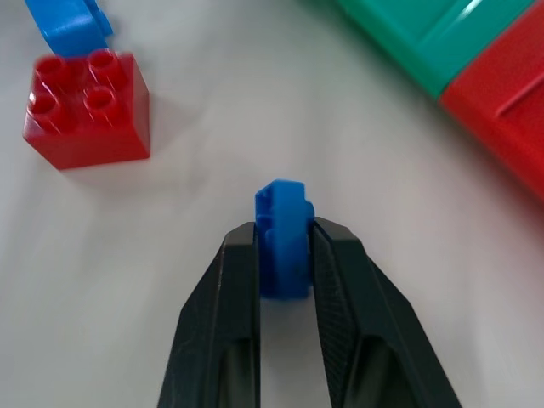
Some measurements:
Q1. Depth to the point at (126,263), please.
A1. 10.5 centimetres

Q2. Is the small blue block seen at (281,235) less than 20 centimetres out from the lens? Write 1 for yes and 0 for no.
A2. 1

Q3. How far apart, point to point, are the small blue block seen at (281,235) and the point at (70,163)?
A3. 8.1 centimetres

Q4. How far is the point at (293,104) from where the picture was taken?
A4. 12.8 centimetres

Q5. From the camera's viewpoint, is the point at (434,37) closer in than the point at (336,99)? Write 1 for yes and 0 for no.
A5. 1

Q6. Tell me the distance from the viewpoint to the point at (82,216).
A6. 11.2 centimetres

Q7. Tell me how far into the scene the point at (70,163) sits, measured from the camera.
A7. 11.7 centimetres

